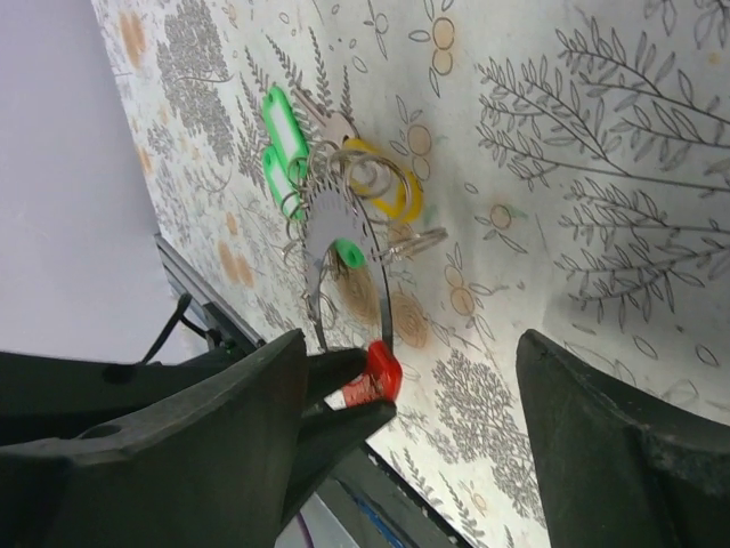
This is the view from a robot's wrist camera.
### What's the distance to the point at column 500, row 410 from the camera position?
The camera is 18.6 centimetres from the point at column 500, row 410.

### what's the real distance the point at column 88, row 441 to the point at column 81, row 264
approx 66.8 centimetres

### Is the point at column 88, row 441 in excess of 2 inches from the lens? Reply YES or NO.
YES

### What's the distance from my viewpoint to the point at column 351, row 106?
20.3 centimetres from the camera.

